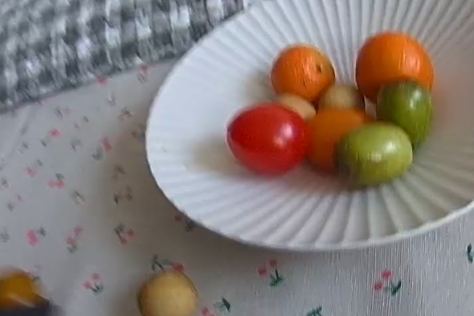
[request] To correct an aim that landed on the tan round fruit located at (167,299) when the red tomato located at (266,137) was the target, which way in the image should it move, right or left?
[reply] right
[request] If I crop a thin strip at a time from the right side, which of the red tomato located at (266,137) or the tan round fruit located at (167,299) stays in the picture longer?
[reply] the tan round fruit
